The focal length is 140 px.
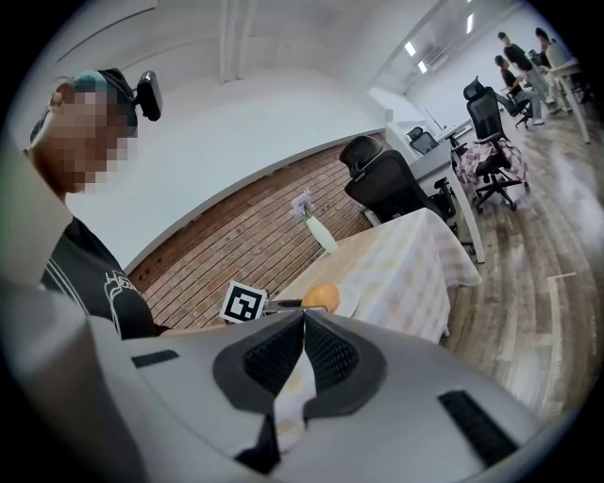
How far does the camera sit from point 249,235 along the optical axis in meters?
0.901

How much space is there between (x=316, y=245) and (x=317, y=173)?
65.9cm

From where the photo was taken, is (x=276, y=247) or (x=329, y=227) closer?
(x=276, y=247)

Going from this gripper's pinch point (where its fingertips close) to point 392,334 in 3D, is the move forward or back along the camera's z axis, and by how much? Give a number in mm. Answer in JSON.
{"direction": "back", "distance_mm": 47}

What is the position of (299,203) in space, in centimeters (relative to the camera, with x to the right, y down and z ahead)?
(-2.2, -18.2, 68.5)

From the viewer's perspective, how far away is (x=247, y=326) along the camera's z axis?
7.8 cm

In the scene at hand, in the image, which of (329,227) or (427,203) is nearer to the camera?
(427,203)

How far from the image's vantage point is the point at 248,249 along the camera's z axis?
34.70 inches

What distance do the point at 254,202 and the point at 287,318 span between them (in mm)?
978

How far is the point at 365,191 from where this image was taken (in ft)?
3.049

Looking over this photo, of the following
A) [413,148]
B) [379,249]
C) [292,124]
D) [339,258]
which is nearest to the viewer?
[379,249]

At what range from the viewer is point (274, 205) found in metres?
1.001

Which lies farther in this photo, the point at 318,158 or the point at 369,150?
the point at 318,158

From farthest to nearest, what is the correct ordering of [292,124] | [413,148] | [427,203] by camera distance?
[413,148]
[292,124]
[427,203]

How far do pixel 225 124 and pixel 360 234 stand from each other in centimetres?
128.1

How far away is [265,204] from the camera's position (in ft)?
3.218

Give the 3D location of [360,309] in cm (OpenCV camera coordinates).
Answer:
(10.5, 12.9, 23.8)

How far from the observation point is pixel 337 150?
4.472 ft

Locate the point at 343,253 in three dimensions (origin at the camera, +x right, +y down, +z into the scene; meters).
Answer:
(0.168, 0.057, 0.603)

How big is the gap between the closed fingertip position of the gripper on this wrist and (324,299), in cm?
18.4

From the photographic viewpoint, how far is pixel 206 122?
0.811 metres

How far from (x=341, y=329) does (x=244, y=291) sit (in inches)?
7.49

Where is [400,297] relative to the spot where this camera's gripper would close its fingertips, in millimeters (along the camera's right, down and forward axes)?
(204, 64, 141)

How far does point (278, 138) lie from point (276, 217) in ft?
2.162

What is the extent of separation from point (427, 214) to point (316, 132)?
1.255m

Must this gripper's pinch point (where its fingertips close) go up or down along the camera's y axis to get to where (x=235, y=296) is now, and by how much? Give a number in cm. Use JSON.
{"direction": "down", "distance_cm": 4.0}

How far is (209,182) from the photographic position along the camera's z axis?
2.472 ft
